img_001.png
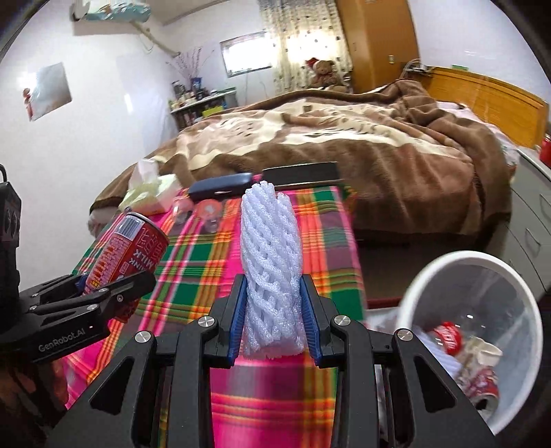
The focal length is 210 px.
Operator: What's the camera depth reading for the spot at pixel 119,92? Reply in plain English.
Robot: The spot at pixel 119,92 appears at a camera distance of 1.2 meters.
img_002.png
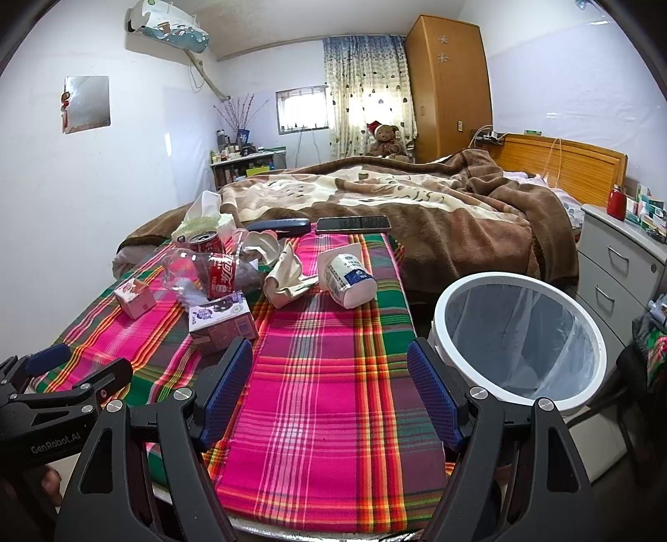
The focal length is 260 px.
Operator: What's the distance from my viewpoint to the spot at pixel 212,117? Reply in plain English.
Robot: The picture puts the spot at pixel 212,117 at a depth of 2.2 meters.
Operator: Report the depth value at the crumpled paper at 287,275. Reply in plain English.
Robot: The distance between the lens and the crumpled paper at 287,275 is 0.3 meters.
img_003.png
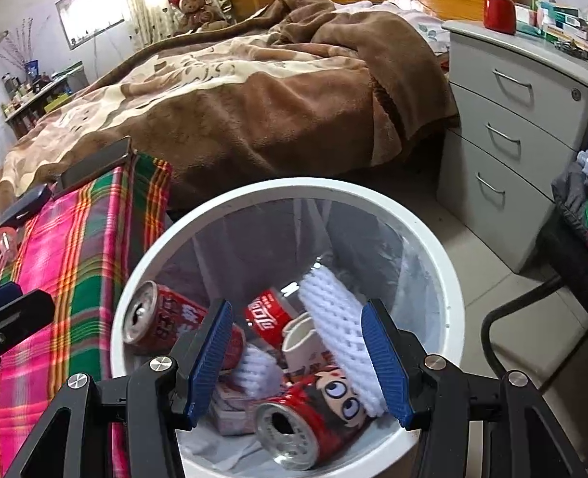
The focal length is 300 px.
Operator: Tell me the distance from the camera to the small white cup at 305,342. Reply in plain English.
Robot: By my estimate, the small white cup at 305,342 is 0.2 meters from the camera.
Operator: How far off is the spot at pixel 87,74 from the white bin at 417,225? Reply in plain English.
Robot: The white bin at 417,225 and the spot at pixel 87,74 sit about 2.9 meters from each other.
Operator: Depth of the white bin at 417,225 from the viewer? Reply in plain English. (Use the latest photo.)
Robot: Looking through the camera, the white bin at 417,225 is about 0.2 meters away.
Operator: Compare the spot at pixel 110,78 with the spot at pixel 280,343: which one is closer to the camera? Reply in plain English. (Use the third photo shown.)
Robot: Of the spot at pixel 110,78 and the spot at pixel 280,343, the lower depth value goes to the spot at pixel 280,343.
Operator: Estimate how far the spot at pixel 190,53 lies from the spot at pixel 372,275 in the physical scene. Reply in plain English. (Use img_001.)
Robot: The distance of the spot at pixel 372,275 from the spot at pixel 190,53 is about 3.0 meters.
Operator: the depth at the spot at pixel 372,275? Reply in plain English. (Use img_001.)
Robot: The spot at pixel 372,275 sits 0.6 meters from the camera.
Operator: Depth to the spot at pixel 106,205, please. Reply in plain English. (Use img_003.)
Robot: Relative to the camera, the spot at pixel 106,205 sits at a depth of 0.3 meters.
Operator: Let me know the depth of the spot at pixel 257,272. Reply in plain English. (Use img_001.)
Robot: The estimated depth of the spot at pixel 257,272 from the camera is 0.1 meters.
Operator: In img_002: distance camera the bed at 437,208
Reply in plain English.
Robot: Looking through the camera, the bed at 437,208 is about 0.7 meters away.
